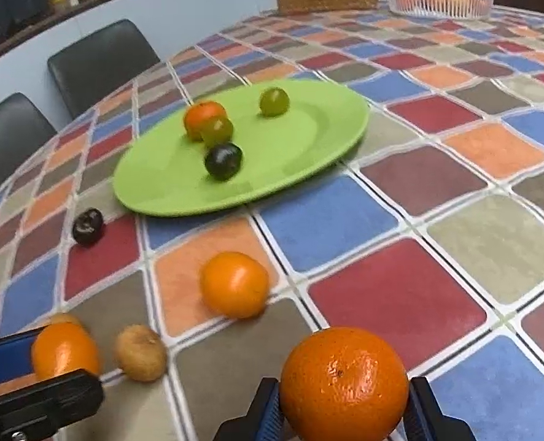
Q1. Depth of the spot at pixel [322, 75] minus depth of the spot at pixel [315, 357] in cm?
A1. 33.6cm

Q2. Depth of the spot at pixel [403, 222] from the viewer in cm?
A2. 21.0cm

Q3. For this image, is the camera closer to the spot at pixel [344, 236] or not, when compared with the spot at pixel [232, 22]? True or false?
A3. True

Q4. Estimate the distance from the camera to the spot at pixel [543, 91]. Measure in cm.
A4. 32.9cm

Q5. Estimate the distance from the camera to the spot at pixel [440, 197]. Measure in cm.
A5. 22.0cm

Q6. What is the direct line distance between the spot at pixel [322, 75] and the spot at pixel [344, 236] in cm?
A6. 29.5cm

